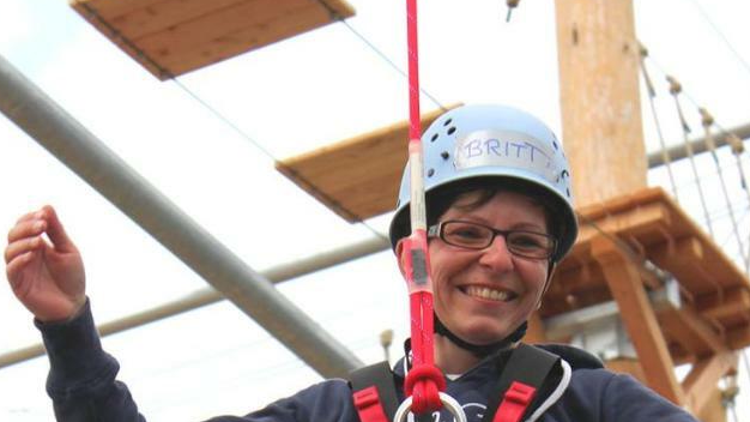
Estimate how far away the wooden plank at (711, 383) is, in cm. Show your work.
Endpoints: (721, 353), (696, 415)
True span ≈ 20.6 cm
Span in the image = √((721 - 696)² + (415 - 353)²) = 67 px
Focal length ≈ 4270 px
Distance = focal length · true span / span in the image = 4270 · 20.6 / 67 = 1312.9 cm
